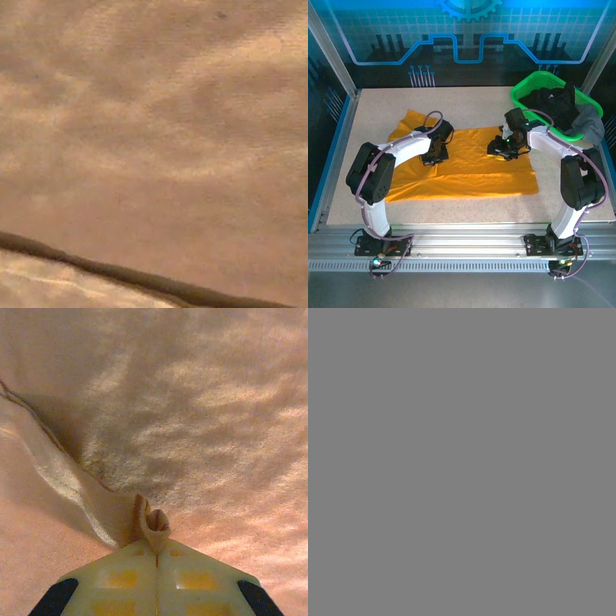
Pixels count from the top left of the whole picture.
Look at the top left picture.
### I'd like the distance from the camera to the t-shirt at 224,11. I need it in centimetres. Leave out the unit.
15.7

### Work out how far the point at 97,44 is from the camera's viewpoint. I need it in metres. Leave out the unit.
0.184

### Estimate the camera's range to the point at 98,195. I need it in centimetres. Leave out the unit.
20.5

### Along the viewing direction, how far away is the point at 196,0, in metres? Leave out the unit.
0.160

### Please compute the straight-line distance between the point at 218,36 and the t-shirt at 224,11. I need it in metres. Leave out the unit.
0.007

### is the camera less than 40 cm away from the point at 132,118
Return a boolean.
True

